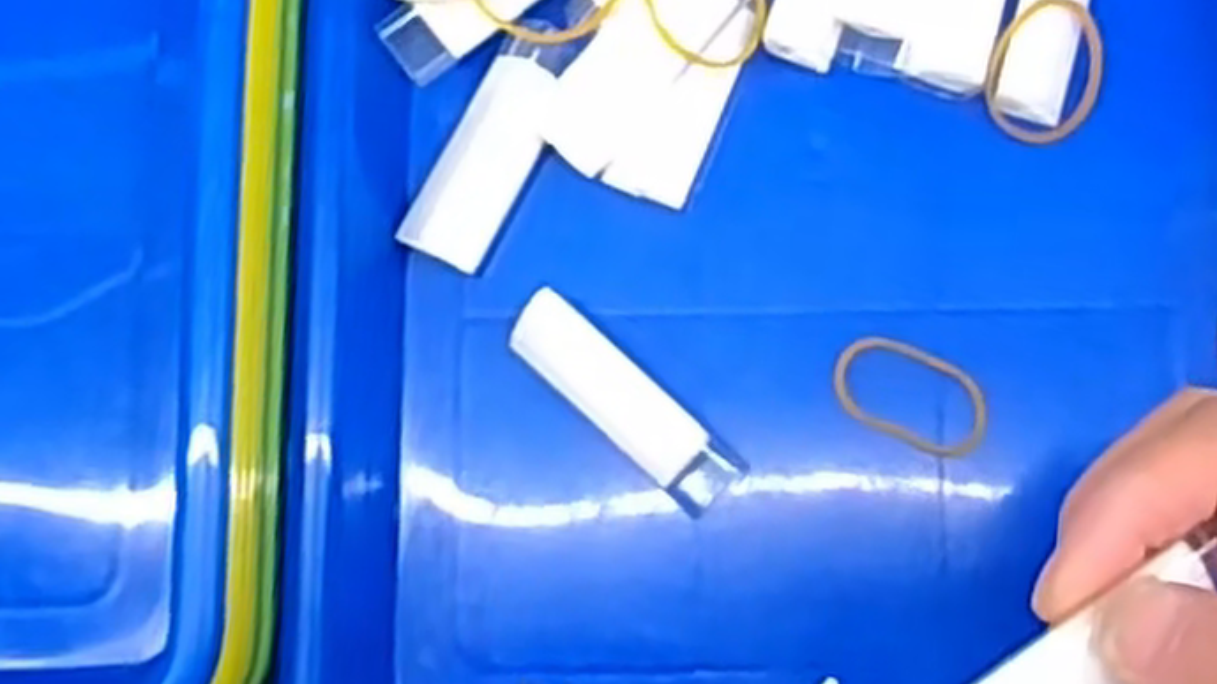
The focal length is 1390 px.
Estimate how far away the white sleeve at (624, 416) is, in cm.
34.5
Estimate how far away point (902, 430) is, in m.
0.346
